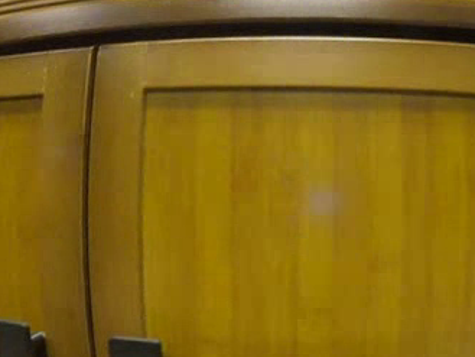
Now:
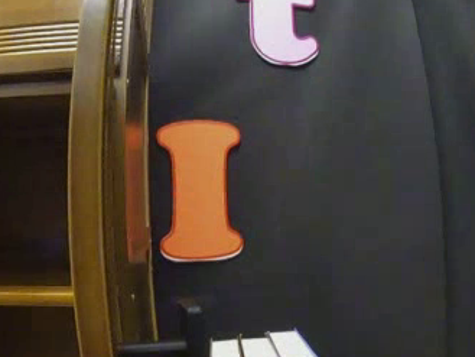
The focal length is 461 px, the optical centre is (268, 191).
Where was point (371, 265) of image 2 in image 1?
out of view
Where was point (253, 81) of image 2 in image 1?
out of view
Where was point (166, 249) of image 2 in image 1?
hidden
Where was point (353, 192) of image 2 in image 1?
out of view
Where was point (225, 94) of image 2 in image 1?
hidden
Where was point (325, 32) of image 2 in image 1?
out of view
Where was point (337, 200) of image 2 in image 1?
out of view
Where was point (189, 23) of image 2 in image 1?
out of view
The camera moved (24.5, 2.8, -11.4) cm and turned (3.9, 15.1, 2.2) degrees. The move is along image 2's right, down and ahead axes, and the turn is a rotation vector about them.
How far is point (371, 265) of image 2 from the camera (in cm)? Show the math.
Match in image 1: out of view, so can't triangulate
Estimated depth ~ 97.0 cm
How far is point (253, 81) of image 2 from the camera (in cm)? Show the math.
Match in image 1: out of view, so can't triangulate
Estimated depth ~ 100.2 cm
